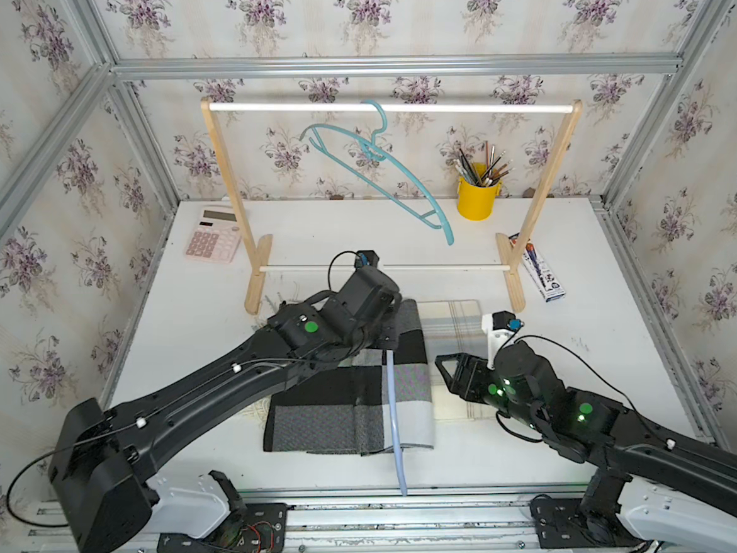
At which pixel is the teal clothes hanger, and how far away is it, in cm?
(424, 218), 82.1 cm
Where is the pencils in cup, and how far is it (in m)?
(494, 169), 1.141 m
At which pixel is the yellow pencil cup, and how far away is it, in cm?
(476, 203), 116.7 cm
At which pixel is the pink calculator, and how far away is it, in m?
(214, 235), 1.129 m
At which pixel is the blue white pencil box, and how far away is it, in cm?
(550, 287), 104.5 cm
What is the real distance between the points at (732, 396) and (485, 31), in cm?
86.2
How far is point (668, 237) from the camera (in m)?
1.065
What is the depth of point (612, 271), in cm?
109.3
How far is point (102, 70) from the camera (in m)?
0.923
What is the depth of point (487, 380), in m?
0.689
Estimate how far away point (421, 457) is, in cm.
81.5
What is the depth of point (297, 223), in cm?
123.3
